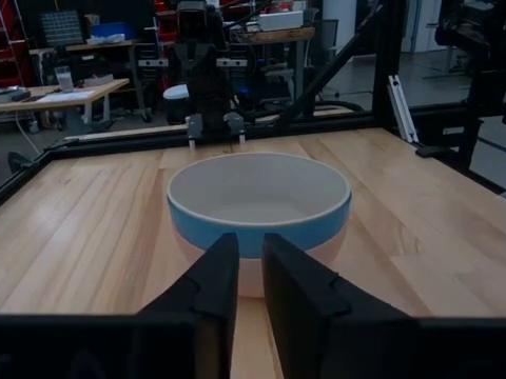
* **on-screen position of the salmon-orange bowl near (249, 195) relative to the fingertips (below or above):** above
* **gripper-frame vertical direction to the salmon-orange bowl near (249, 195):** down
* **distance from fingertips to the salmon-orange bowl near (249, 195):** 28.9 centimetres
